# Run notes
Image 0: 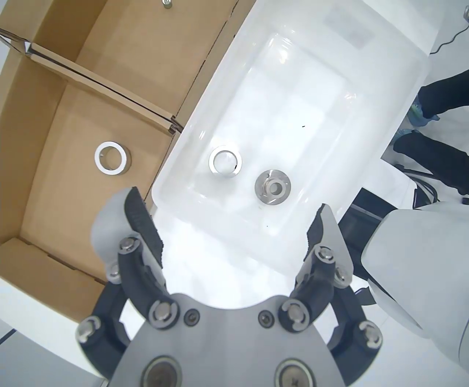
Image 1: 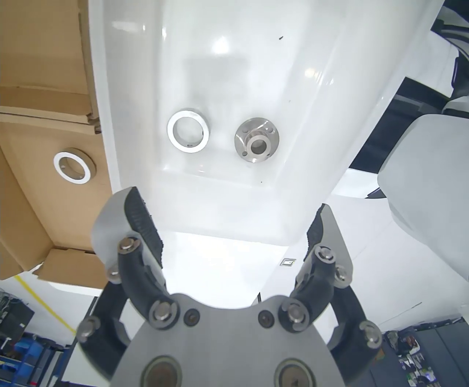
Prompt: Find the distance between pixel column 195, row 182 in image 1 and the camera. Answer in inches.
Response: roughly 10.3 inches

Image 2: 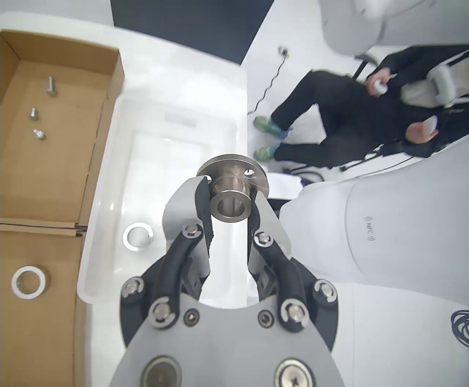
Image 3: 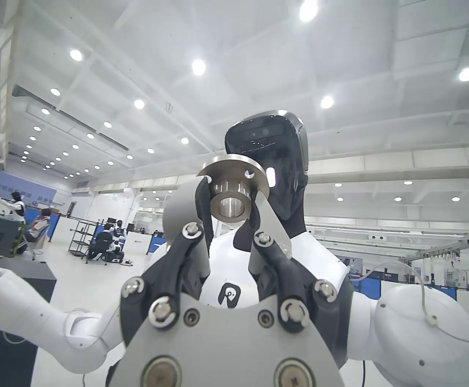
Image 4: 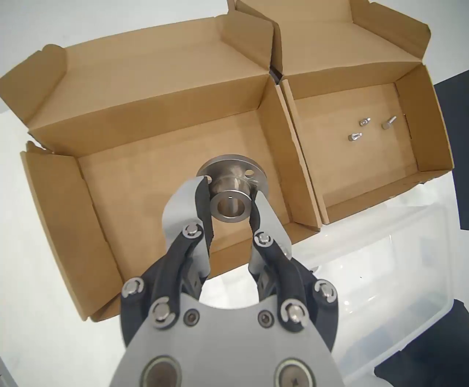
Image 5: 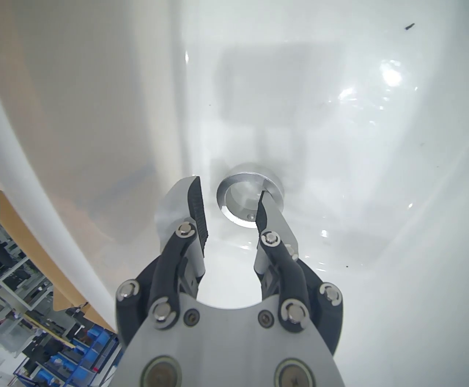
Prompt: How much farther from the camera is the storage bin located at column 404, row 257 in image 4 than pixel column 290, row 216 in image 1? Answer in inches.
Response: 4.8 inches

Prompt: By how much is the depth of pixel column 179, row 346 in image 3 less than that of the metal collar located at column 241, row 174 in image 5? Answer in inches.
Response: 2.9 inches

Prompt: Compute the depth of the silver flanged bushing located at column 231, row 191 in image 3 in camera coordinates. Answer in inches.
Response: roughly 4.9 inches

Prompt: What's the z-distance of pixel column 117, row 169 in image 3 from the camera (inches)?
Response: roughly 265.1 inches

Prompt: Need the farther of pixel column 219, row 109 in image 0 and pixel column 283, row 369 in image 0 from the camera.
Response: pixel column 219, row 109 in image 0

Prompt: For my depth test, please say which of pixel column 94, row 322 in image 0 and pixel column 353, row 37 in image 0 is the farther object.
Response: pixel column 353, row 37 in image 0

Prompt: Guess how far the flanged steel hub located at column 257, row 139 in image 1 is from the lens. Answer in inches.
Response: roughly 8.1 inches

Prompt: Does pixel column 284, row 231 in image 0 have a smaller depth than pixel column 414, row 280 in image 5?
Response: no

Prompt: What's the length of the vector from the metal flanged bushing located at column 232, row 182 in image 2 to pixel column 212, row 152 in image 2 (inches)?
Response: roughly 11.5 inches

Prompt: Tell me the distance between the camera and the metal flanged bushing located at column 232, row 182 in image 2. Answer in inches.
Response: roughly 5.0 inches

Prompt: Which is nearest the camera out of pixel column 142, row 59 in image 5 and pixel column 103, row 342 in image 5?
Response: pixel column 142, row 59 in image 5

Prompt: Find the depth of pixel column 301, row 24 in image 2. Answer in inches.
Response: roughly 74.1 inches

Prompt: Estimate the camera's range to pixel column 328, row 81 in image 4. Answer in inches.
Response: roughly 11.0 inches

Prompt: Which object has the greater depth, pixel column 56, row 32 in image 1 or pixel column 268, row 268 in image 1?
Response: pixel column 268, row 268 in image 1

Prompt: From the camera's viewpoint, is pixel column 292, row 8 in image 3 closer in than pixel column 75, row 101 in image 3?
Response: yes

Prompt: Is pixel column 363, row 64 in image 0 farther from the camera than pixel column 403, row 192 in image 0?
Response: no

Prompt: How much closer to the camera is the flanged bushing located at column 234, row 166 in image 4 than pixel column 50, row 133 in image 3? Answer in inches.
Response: 207.9 inches

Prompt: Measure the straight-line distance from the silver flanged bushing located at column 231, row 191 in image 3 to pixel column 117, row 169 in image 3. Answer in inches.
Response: roughly 313.8 inches

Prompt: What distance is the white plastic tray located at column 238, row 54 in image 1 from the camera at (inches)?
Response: roughly 6.8 inches

